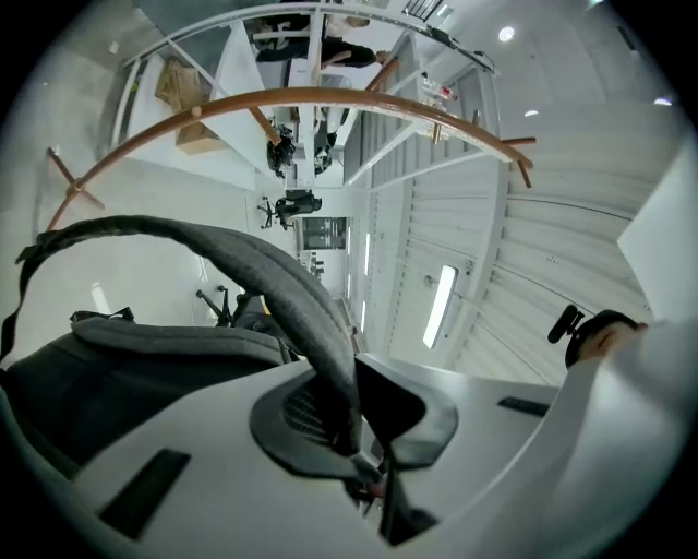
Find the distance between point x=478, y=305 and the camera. It's 5.3 feet away.
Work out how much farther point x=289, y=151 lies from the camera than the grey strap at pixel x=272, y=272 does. That's about 4.0 feet.
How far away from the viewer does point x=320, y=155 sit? It's roughly 3.9 feet from the lens.
